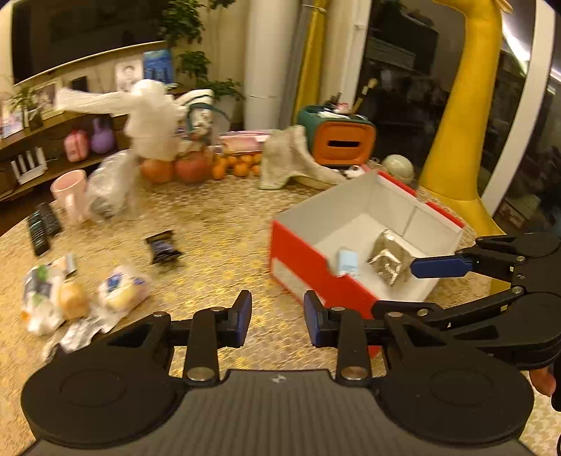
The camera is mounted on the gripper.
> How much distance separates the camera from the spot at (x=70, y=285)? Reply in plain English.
Close to 28.3cm.
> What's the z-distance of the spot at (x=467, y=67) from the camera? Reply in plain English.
Approximately 46.0cm.
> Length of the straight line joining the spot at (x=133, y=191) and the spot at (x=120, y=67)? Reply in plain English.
Around 153.7cm.
